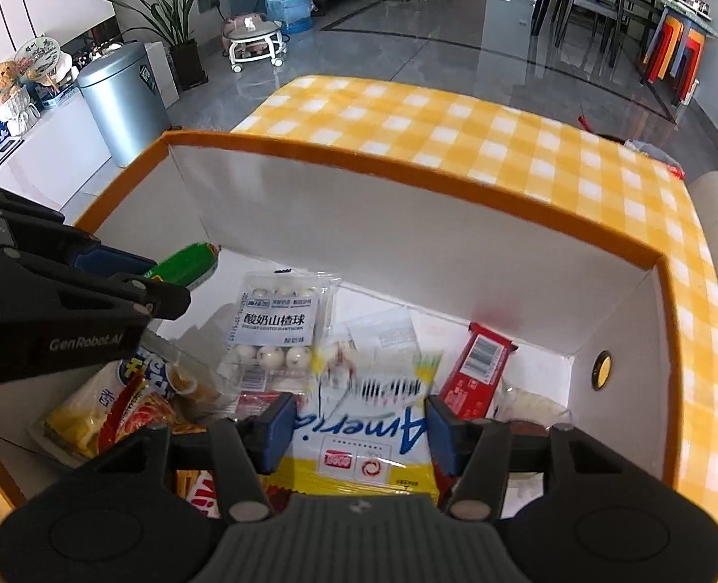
Report the depth value at the spot at (478, 8). Give it in cm. Tell me briefly. Maybe 220.9 centimeters.
how far away is the spot at (521, 178) from the camera in this shot
Give it in cm. Tell me briefly. It's roughly 32.5 centimeters from the lens.
Estimate how far the spot at (123, 342) lies from the spot at (478, 8) in the physical scene. Give it in cm. Tell me briefly. About 322.1 centimeters.
